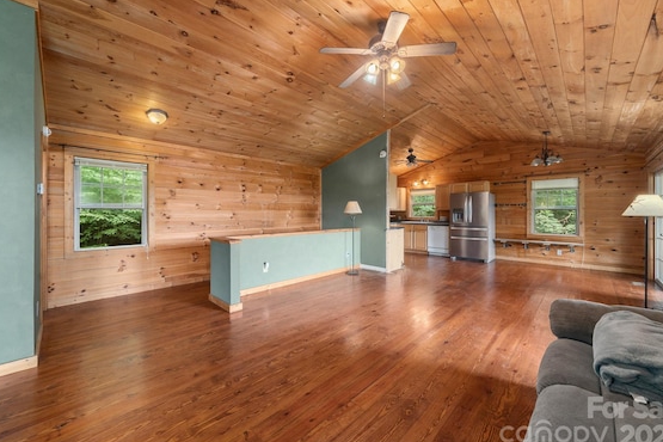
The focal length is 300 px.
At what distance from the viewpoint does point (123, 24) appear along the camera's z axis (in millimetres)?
2554

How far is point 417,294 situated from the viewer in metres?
4.43

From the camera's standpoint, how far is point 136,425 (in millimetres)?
1768

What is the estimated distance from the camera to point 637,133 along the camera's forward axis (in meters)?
4.44

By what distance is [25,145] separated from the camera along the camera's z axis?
225cm

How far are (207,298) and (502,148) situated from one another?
24.1 ft

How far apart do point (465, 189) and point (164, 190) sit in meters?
6.72

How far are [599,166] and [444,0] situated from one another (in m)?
6.21

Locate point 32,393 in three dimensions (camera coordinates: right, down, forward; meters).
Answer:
(-2.06, 1.19, 2.05)

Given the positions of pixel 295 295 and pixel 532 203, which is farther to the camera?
pixel 532 203

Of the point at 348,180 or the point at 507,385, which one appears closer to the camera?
the point at 507,385

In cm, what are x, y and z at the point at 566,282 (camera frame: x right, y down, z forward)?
(405, 105, 517)

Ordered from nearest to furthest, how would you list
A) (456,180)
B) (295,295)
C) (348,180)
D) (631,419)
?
(631,419) → (295,295) → (348,180) → (456,180)

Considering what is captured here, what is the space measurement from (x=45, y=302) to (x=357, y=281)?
4.33 metres

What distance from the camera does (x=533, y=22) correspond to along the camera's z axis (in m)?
2.17

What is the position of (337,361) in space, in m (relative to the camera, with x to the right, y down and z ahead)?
(0.05, 1.17, 2.50)

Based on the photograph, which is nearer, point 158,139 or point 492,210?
point 158,139

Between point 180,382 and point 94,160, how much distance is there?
355 cm

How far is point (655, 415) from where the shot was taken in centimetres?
107

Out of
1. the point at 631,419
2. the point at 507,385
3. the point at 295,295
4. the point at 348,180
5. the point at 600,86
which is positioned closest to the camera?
the point at 631,419

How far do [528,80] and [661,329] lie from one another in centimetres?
289

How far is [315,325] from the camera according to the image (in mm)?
3253

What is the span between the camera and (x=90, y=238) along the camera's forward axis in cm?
415
